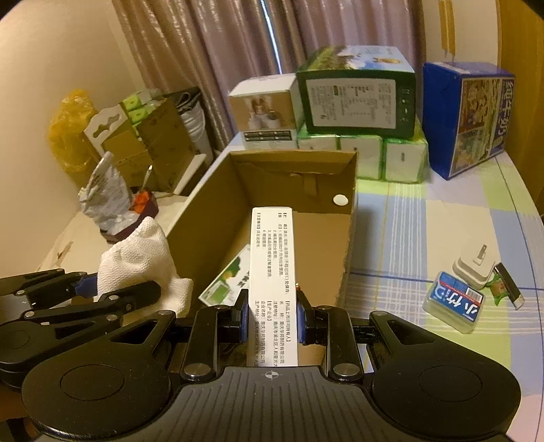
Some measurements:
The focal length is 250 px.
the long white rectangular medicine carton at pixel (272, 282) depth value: 0.127 m
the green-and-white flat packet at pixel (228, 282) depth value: 0.355 m
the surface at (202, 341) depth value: 0.071 m
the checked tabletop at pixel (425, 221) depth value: 0.384 m
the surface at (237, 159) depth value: 0.413 m
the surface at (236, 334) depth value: 0.096 m
